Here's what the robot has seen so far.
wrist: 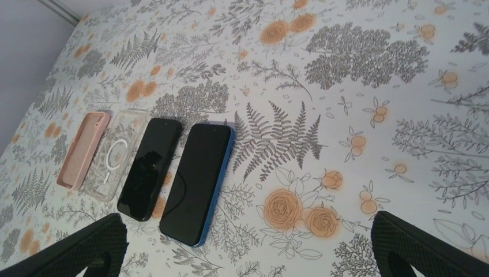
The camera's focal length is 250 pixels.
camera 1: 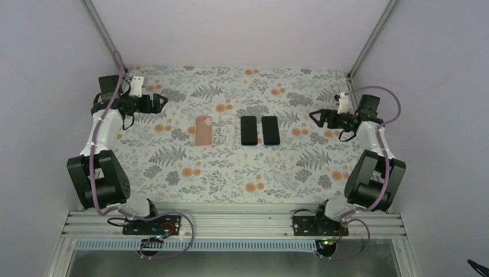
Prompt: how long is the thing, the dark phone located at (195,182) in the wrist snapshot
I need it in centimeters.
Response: 14.6 centimetres

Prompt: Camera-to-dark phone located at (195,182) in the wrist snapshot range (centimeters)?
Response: 30.1 centimetres

